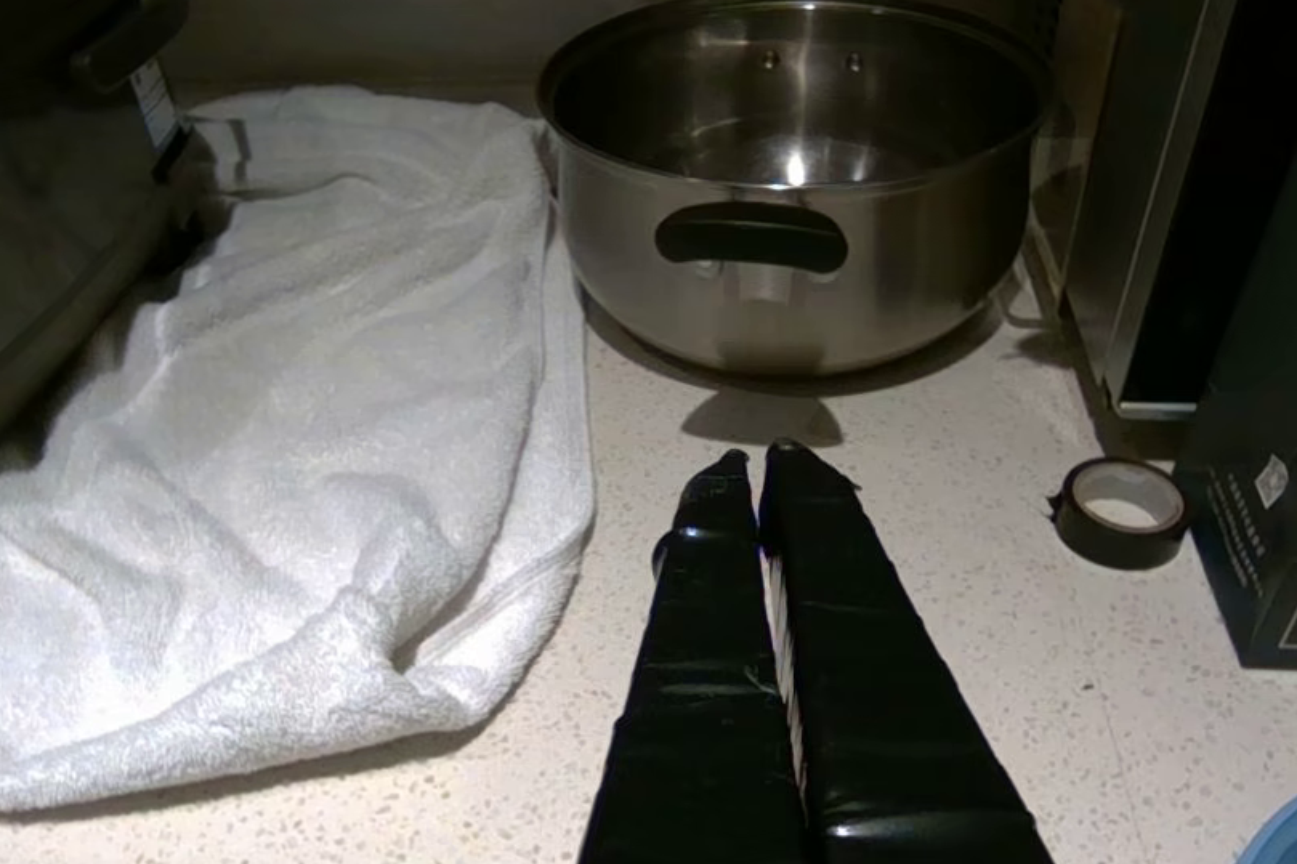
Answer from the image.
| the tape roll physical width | 54 mm |
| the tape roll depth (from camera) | 444 mm |
